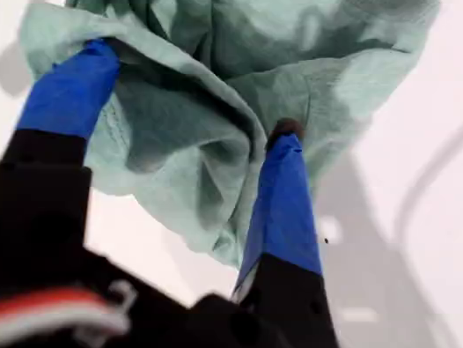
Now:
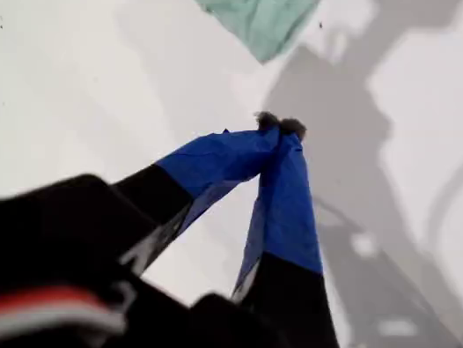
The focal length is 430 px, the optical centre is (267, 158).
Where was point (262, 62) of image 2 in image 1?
hidden
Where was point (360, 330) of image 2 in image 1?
out of view
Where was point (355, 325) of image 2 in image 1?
out of view
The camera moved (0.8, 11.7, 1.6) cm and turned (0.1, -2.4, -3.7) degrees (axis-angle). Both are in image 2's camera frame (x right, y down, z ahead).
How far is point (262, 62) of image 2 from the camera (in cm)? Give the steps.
Match in image 1: hidden, so can't triangulate
Depth by eye ≈ 25.7 cm
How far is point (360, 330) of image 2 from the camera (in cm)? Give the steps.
Match in image 1: out of view, so can't triangulate
Depth by eye ≈ 25.8 cm
